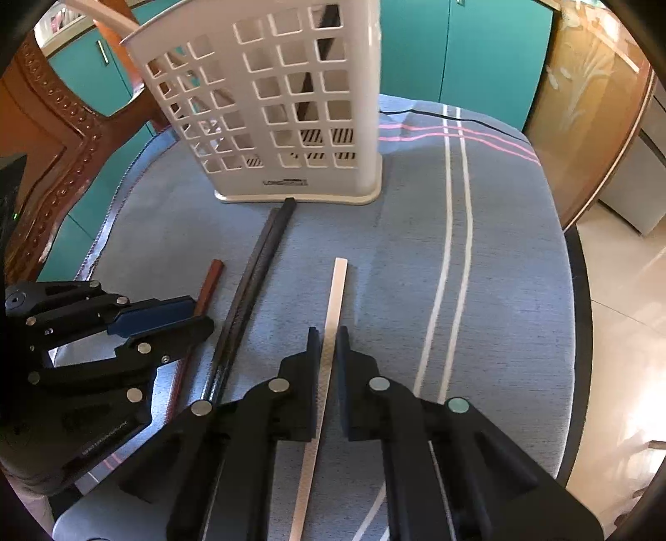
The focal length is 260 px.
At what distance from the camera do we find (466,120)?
7.40 inches

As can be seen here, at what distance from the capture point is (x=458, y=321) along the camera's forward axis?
0.410ft

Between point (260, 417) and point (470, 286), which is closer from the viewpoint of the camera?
point (260, 417)

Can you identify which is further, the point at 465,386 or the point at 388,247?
the point at 388,247

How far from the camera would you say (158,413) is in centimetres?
11.7

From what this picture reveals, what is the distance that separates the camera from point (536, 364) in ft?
0.325

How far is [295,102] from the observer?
113mm

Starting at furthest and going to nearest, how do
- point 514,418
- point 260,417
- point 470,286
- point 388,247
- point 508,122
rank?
point 508,122
point 388,247
point 470,286
point 514,418
point 260,417

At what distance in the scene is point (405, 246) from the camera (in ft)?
0.496

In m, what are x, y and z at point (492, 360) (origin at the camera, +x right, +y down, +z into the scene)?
(0.086, 0.048, 0.110)

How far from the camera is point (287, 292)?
14.9 cm

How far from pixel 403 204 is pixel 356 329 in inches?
3.59

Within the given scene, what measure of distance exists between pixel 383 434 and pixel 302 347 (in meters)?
0.075

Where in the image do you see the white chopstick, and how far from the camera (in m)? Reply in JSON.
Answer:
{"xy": [335, 300], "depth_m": 0.141}

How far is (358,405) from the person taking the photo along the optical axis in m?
0.074

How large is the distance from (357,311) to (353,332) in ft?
0.040

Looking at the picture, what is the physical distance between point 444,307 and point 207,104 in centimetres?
17.9

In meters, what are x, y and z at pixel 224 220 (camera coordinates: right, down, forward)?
(-0.081, -0.038, 0.184)
